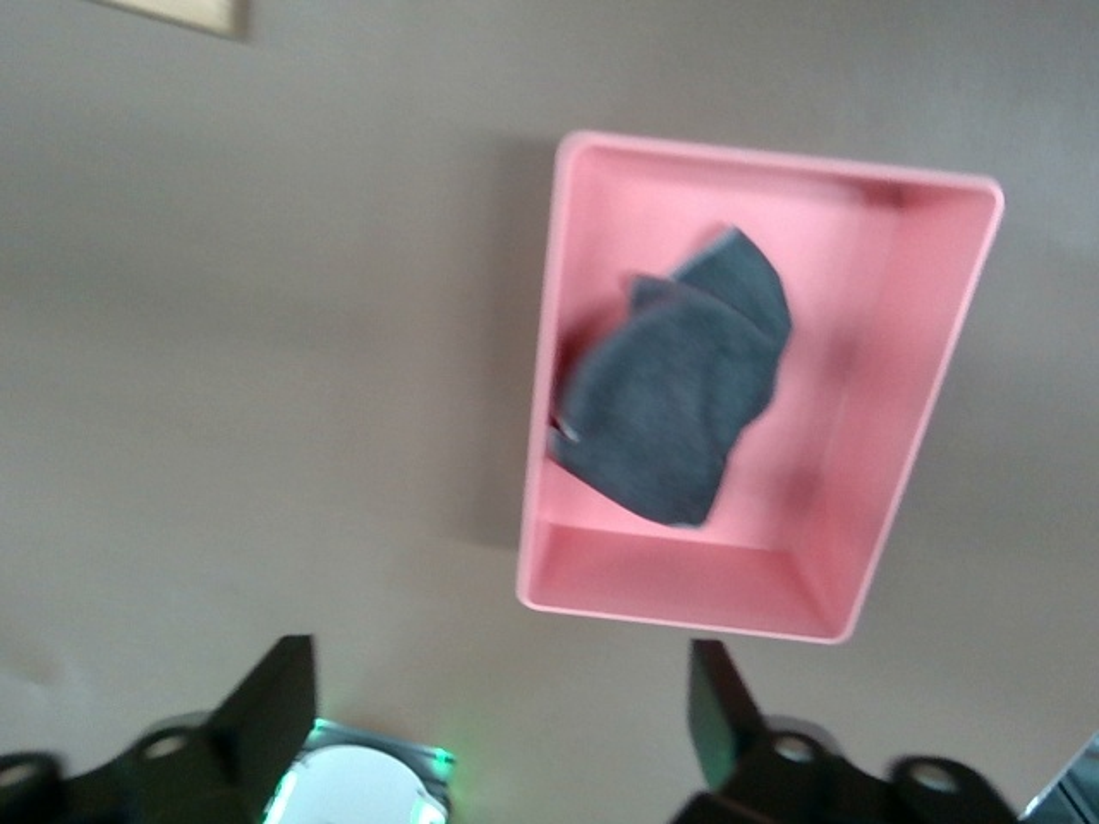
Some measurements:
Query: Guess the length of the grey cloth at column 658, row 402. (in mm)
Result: about 225 millimetres
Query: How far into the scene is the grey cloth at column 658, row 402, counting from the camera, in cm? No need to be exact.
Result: about 49 centimetres
